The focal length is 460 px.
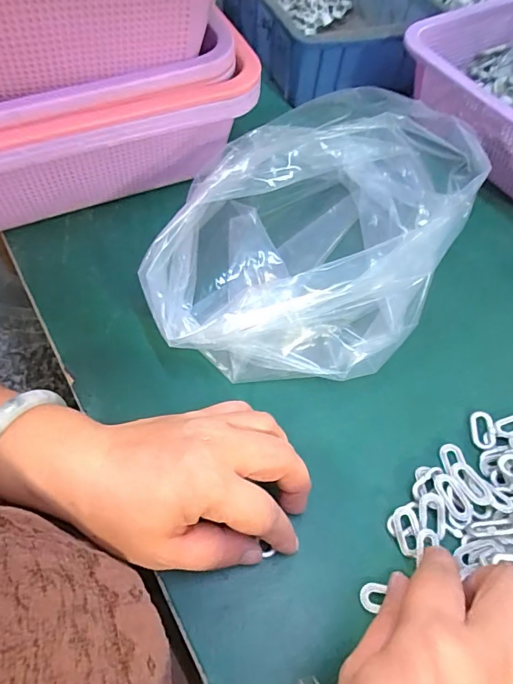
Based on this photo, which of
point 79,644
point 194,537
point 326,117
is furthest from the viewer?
point 326,117

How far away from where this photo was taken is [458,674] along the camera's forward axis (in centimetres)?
15.9

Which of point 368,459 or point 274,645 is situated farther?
point 368,459

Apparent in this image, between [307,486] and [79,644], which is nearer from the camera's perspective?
[79,644]

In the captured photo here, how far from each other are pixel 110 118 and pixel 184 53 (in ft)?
0.24

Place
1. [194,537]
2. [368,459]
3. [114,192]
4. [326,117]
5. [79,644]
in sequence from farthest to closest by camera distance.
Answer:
[114,192] > [326,117] > [368,459] > [194,537] > [79,644]

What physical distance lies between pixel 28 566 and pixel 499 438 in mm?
273

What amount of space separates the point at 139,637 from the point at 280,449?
0.10 m

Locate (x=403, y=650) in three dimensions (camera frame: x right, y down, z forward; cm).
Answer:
(5.4, 11.4, 17.0)

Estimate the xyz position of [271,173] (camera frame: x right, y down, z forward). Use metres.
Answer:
(0.011, -0.120, 0.329)

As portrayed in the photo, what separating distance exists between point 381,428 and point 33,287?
26.6 cm

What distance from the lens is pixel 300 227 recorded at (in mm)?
385

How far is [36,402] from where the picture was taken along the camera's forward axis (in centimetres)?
24.2

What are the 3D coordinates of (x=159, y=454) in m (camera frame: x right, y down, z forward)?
(-0.046, 0.053, 0.218)

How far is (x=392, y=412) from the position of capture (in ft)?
1.00

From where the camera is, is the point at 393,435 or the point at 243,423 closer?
the point at 243,423

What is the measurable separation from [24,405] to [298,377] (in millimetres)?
165

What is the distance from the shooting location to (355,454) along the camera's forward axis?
0.956ft

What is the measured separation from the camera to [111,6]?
0.27 m

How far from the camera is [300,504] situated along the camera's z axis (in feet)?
0.84

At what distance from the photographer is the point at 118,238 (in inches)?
14.41

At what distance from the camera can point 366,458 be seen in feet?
0.95

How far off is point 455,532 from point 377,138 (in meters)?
0.28
